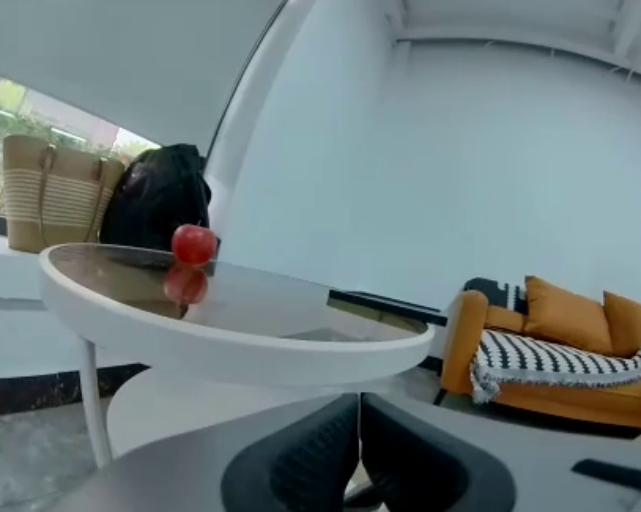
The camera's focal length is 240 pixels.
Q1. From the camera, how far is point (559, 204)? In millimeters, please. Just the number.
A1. 1098

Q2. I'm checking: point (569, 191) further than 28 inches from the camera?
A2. Yes

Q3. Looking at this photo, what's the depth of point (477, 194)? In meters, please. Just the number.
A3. 1.377

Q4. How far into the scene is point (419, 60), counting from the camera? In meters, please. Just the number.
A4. 1.751

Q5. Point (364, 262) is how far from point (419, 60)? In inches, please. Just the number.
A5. 75.9

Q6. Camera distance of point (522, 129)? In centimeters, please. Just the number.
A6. 127.1

